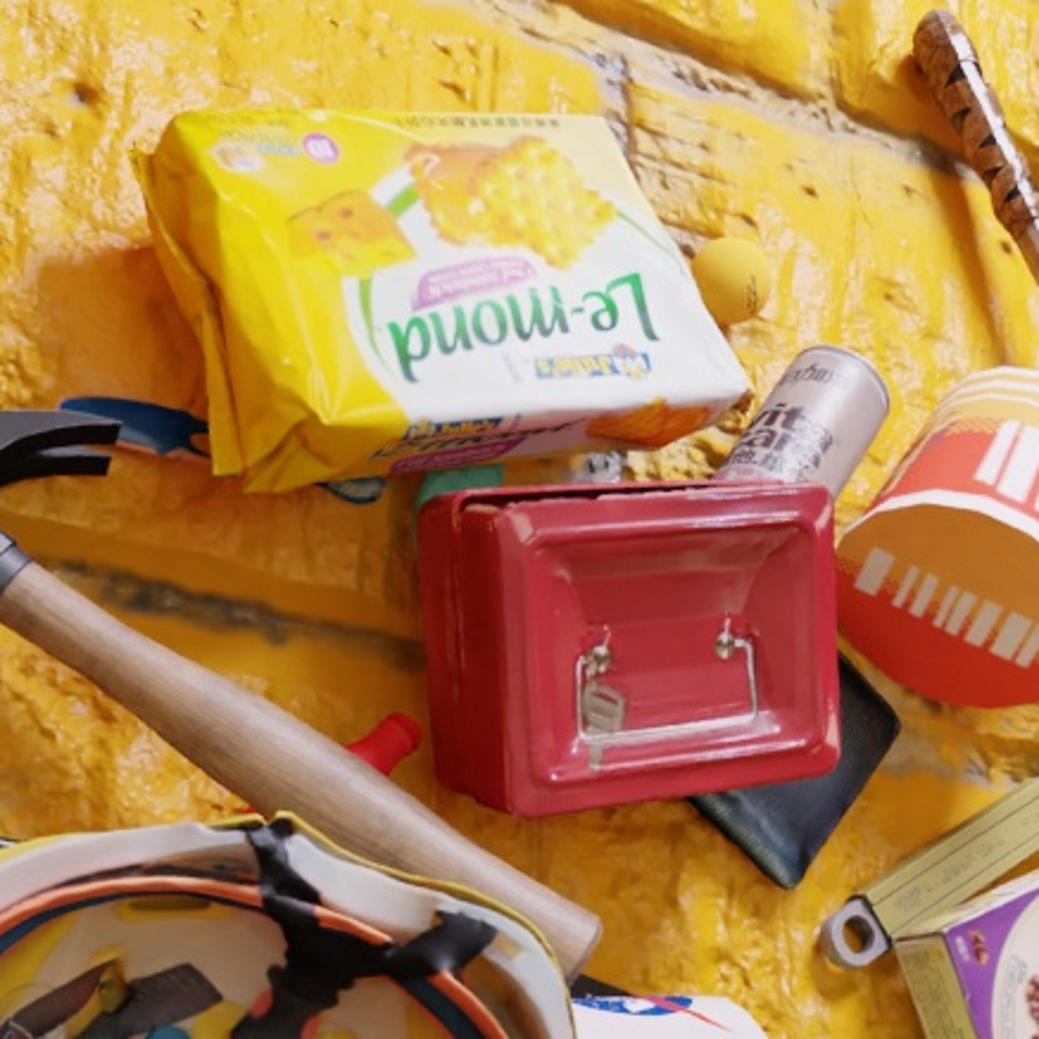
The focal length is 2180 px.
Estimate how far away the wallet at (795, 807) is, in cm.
97.7
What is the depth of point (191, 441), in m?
0.86
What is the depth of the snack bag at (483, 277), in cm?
89.8
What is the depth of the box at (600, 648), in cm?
87.4
